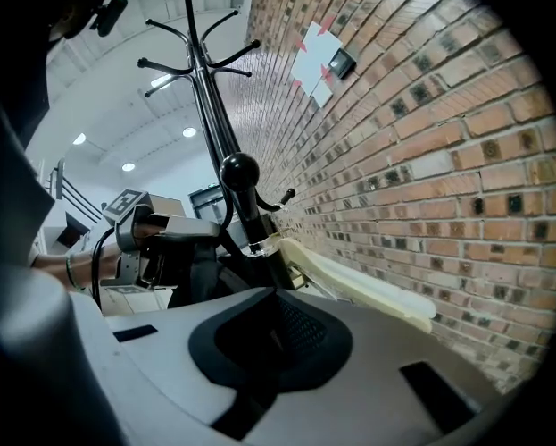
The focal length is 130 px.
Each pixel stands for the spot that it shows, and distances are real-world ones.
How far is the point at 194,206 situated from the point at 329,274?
623.1 centimetres

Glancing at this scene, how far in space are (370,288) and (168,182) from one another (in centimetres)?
697.5

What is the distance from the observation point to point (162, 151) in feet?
14.99

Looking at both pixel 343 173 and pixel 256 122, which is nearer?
pixel 343 173

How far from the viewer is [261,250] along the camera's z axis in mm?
186

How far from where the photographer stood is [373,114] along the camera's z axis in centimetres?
29.1

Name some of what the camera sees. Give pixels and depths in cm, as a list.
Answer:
- cream strip (352, 282): 16.5 cm

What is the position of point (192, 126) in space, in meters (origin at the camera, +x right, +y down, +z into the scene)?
(-3.548, -3.988, 4.359)

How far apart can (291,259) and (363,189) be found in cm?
42.8

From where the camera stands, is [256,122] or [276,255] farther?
[256,122]

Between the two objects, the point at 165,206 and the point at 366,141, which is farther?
the point at 165,206

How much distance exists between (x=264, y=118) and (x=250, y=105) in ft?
1.26

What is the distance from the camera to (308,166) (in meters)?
0.75

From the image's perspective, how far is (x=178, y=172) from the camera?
489.0 centimetres

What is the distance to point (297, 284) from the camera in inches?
59.80

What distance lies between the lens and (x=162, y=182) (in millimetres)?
4736

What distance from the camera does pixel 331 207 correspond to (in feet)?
2.29

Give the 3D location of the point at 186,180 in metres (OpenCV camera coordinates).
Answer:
(-3.921, -1.832, 5.005)
